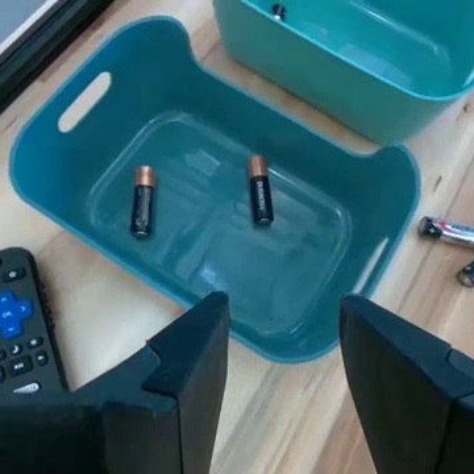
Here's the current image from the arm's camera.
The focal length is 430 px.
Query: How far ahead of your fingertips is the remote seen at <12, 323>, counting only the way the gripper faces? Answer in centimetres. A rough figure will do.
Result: About 12 cm, forward only.
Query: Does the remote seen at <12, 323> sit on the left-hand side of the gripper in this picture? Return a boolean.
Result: true
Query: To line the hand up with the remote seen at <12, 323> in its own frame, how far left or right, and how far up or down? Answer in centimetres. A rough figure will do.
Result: It's 15 cm to the left and 8 cm down in the gripper's frame.
